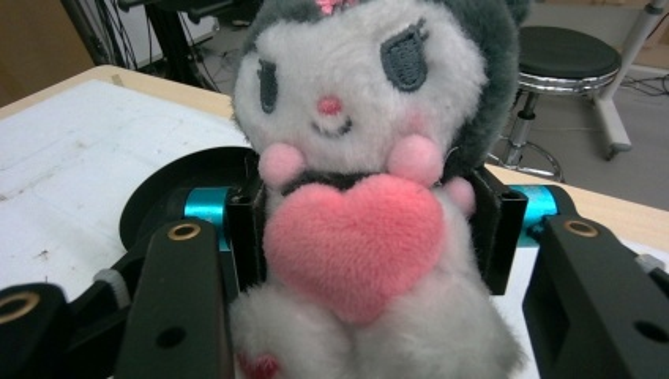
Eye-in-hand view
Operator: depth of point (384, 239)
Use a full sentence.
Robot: The estimated depth of point (384, 239) from the camera is 0.066 meters.
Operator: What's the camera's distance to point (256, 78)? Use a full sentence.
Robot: Relative to the camera, point (256, 78) sits at a depth of 0.086 meters.
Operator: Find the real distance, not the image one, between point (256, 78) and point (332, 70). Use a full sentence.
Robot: distance from point (256, 78) to point (332, 70) is roughly 0.021 meters
